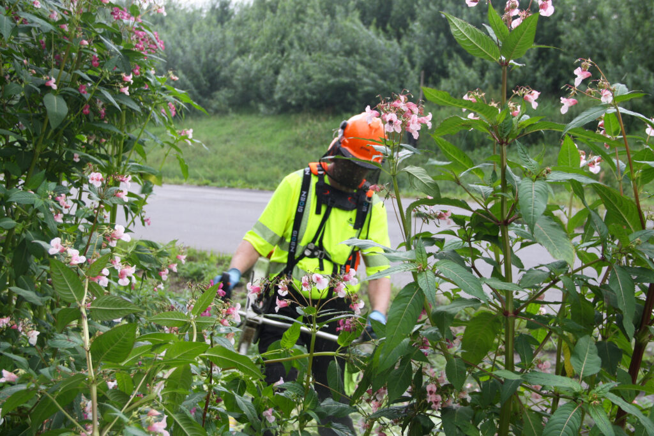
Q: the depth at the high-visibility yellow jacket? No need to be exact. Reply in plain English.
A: In camera coordinates, the high-visibility yellow jacket has a depth of 3.6 m.
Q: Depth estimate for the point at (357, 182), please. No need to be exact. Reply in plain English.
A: From the lens, the point at (357, 182) is about 3.7 m away.
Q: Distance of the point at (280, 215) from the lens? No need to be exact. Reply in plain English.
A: The point at (280, 215) is at a depth of 3.7 m.
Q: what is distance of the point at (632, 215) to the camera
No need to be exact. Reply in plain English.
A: The depth at the point at (632, 215) is 2.2 m.
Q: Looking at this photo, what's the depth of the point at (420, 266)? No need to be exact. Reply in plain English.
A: The depth at the point at (420, 266) is 2.2 m.
